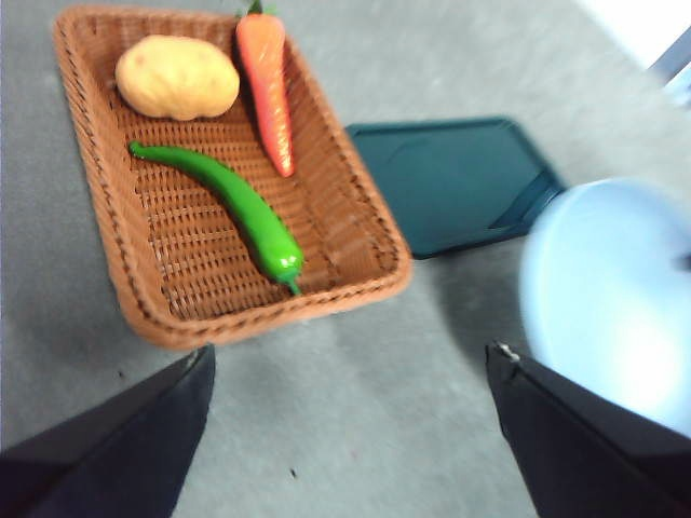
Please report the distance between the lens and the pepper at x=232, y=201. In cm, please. 36.0
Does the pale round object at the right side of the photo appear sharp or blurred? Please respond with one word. Blurred
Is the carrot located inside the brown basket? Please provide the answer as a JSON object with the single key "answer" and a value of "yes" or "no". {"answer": "yes"}
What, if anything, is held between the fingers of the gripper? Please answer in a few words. Nothing at all
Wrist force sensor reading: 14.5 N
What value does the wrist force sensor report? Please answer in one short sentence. The wrist force sensor reports 14.5 N.
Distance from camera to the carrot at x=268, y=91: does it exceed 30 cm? yes
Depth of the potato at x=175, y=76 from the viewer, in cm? 36.8
